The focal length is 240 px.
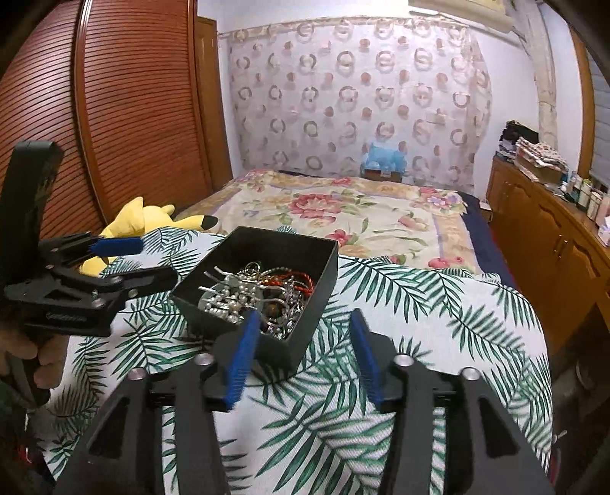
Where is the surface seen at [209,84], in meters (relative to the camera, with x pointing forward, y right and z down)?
(1.595, -0.863, -1.580)

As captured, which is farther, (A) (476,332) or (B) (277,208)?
(B) (277,208)

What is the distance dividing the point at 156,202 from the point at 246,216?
0.473m

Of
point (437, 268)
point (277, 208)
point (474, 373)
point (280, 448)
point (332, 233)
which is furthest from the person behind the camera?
point (277, 208)

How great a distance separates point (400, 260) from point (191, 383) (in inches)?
29.90

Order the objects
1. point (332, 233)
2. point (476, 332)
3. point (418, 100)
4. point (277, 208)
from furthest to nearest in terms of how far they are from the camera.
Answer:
point (418, 100) → point (277, 208) → point (332, 233) → point (476, 332)

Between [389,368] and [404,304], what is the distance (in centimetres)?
18.5

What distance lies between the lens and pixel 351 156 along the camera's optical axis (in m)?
1.891

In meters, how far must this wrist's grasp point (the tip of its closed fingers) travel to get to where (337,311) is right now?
0.120

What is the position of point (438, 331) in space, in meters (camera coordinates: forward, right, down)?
(0.206, 0.139, 0.077)

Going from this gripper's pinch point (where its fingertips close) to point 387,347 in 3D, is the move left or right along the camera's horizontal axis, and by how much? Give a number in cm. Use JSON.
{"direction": "right", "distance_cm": 3.3}

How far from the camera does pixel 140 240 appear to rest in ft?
0.648

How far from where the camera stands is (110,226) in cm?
55.1

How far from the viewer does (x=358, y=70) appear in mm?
1415

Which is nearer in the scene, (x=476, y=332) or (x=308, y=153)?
(x=476, y=332)

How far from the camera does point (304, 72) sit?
5.046 ft

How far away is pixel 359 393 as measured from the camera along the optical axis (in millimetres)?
168

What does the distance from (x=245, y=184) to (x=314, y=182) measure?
0.410 meters

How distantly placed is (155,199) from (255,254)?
986mm

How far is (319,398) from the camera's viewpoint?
16.9 centimetres

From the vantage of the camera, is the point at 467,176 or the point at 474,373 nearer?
the point at 474,373

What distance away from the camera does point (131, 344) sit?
21.0 centimetres

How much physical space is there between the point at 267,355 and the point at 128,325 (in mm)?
202

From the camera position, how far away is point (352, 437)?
0.454 feet

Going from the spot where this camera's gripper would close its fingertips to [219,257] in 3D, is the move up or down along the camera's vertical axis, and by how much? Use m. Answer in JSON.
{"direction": "up", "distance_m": 0.036}

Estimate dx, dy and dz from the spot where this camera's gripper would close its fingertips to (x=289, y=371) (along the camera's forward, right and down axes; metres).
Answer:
(0.060, -0.013, 0.065)

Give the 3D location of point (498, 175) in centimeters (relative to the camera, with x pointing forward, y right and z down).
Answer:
(134.6, 159.7, -67.1)
